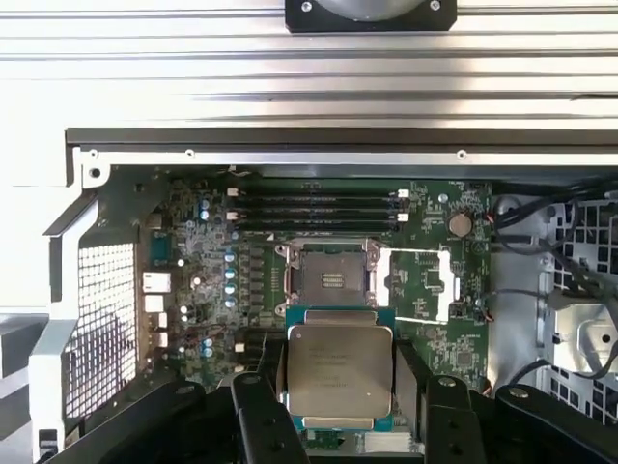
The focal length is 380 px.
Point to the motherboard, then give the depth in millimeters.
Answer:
(208,291), 349 millimeters

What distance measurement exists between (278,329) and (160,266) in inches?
4.68

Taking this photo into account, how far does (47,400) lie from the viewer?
0.657 feet

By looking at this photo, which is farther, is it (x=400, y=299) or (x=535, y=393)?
(x=400, y=299)

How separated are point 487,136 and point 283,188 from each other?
19.0 cm

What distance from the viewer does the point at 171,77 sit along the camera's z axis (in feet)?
0.628

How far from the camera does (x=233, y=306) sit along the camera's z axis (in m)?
0.349

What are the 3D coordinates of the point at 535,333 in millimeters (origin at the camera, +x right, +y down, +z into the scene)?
(218, 94, 366)

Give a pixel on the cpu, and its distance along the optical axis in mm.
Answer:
(338, 371), 155 mm

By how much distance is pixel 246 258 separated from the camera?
0.348 m

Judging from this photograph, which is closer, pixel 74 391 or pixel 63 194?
pixel 63 194

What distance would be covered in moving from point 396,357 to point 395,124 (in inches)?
4.46

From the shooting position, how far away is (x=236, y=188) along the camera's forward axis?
33.0 cm

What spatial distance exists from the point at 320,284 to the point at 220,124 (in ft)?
0.627

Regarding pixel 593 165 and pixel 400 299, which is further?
pixel 400 299

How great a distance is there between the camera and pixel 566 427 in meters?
0.090

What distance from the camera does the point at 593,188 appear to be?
323mm

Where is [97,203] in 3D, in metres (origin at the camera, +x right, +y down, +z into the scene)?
(-0.120, -0.019, 0.214)

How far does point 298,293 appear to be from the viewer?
0.345 m
